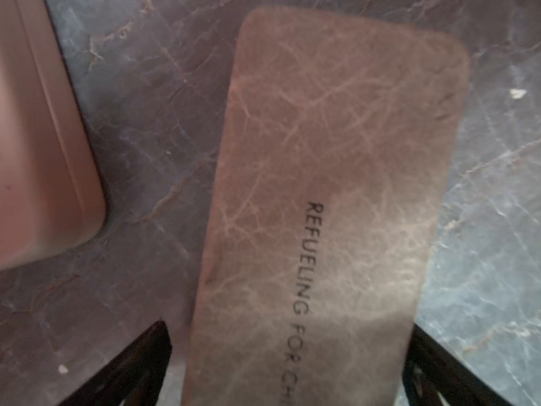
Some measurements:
* **the spot at pixel 472,351 observed depth:** 9.7cm
* **less depth (the spot at pixel 211,380 vs the spot at pixel 51,101):** The spot at pixel 211,380
* **nearer of the spot at pixel 286,279 and the spot at pixel 529,328:** The spot at pixel 286,279
* **the spot at pixel 286,279 → the spot at pixel 211,380 length:** 3.9cm
